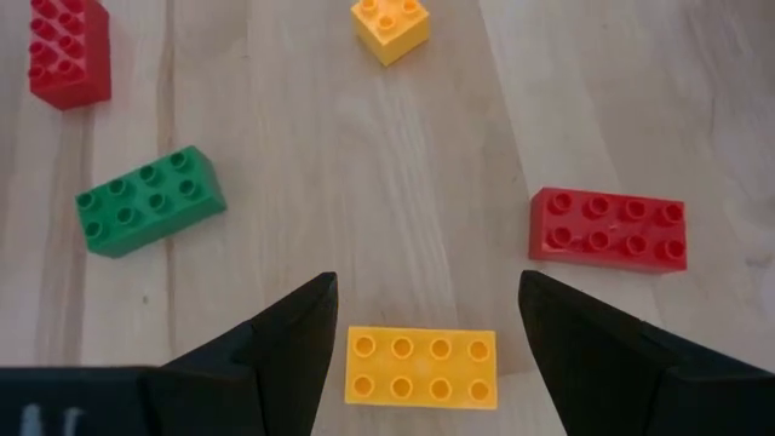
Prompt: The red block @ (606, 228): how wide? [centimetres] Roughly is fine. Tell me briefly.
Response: Side to side, the width of the red block @ (606, 228) is about 3 cm.

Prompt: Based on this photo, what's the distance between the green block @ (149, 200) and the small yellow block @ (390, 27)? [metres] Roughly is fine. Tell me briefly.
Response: The estimated distance from the small yellow block @ (390, 27) to the green block @ (149, 200) is 0.15 m.

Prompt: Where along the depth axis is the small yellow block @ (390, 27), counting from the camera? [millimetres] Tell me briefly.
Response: The camera is separated from the small yellow block @ (390, 27) by 205 mm.

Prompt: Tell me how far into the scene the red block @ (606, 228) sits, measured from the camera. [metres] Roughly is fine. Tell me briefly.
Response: The red block @ (606, 228) sits 0.18 m from the camera.

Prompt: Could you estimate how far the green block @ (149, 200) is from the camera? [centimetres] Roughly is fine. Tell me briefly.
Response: The green block @ (149, 200) is at a depth of 19 cm.

